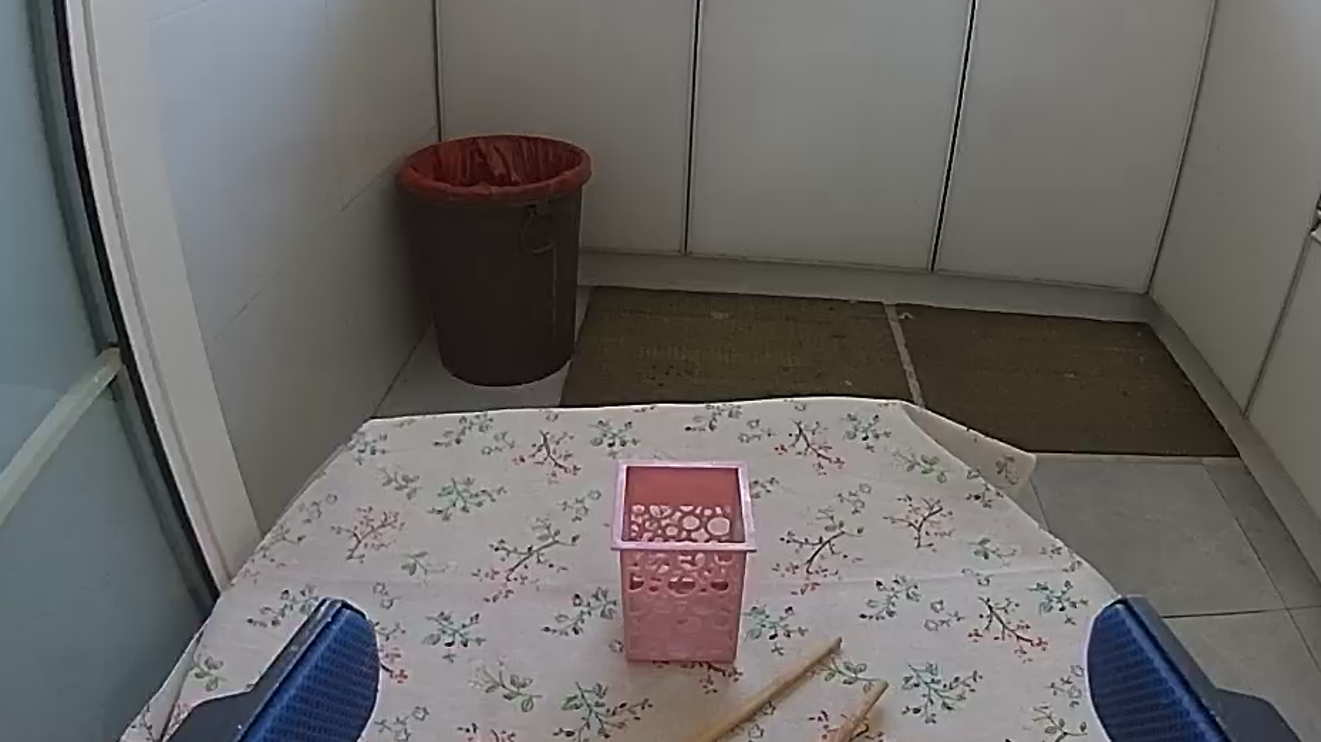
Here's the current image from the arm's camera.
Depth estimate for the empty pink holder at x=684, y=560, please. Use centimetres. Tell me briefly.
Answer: The z-distance from the camera to the empty pink holder at x=684, y=560 is 46 cm.
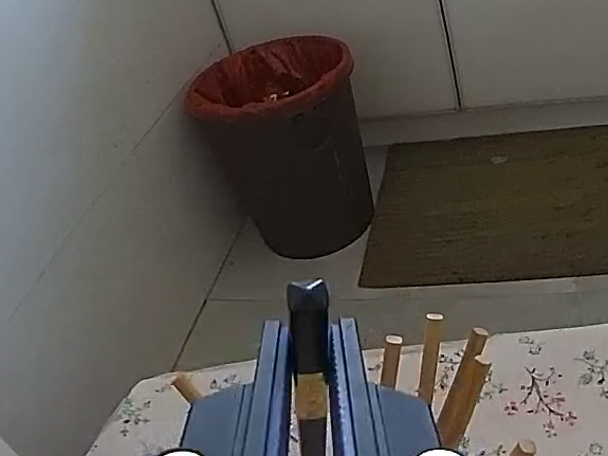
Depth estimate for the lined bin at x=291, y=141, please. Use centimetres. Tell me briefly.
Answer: The z-distance from the camera to the lined bin at x=291, y=141 is 93 cm.
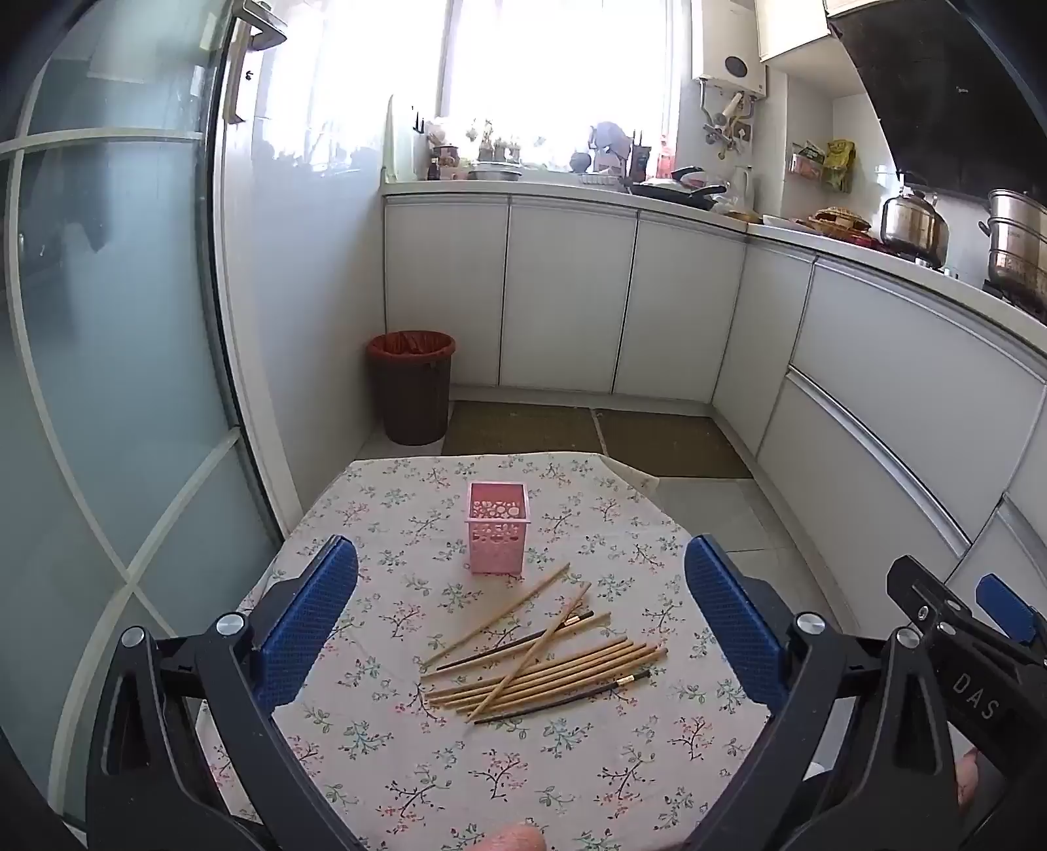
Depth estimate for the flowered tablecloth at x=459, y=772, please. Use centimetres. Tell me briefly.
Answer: The z-distance from the camera to the flowered tablecloth at x=459, y=772 is 27 cm.
